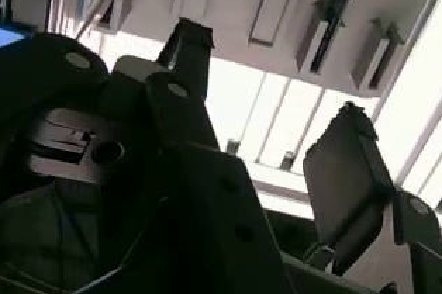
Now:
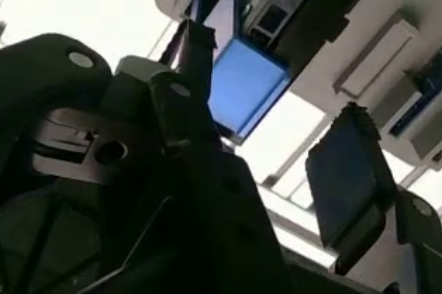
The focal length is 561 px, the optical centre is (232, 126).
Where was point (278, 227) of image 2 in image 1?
[257, 192]
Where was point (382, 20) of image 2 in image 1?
out of view
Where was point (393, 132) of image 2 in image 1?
[314, 69]
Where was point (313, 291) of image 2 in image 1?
on the gripper
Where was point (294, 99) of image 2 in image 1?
[226, 63]
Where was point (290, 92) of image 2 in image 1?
[210, 56]
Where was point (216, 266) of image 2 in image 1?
on the gripper
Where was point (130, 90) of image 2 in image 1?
on the gripper
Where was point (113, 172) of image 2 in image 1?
on the gripper
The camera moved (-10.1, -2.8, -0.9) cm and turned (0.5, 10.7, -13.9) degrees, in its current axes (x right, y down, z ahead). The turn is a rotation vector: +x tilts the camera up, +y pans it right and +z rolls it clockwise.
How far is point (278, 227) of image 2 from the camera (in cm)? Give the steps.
In image 1: (257, 192)
Lens distortion: small
Without the rotation = (257, 192) rotated by (-0.5, -10.7, 13.9) degrees = (135, 189)
Parallax in x = 135 - 278 = -143 px
Pixels from centre = 135 - 232 = -97 px
Depth = (focal length * move right - pixels from centre * move ahead) / parallax = (561 * (-10.1) - (-97) * (-0.9)) / (-143) = (-5666.1 - 87.3) / (-143) = -5753.4 / (-143) = 40.2 cm
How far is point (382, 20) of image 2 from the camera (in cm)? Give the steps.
In image 1: out of view, so can't triangulate
Estimated depth ≈ 31.6 cm
